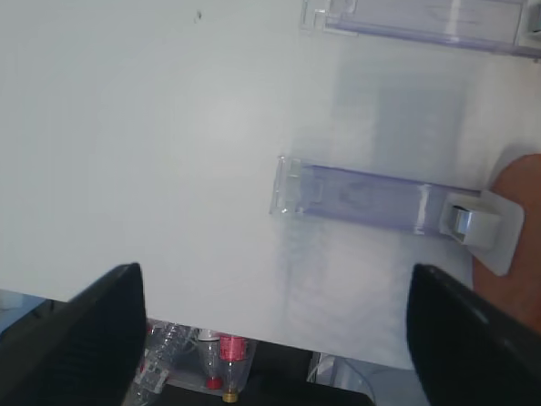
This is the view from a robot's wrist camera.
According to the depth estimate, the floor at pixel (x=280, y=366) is 34 centimeters from the camera.
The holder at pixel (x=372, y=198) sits 28 centimeters from the camera.
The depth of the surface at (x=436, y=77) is 27 centimeters.
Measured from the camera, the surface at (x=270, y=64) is 27 centimeters away.
